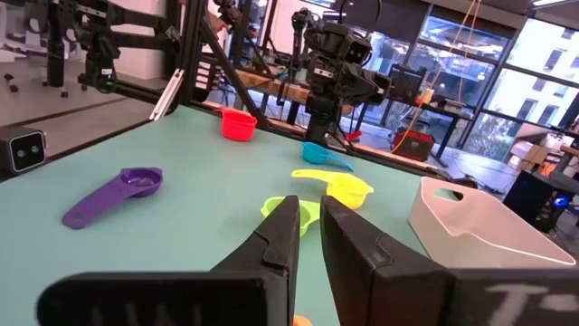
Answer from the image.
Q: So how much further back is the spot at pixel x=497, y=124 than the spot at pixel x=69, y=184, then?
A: 4.37m
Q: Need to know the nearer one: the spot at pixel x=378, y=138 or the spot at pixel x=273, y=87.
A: the spot at pixel x=273, y=87
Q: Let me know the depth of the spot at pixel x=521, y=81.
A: 4.50m
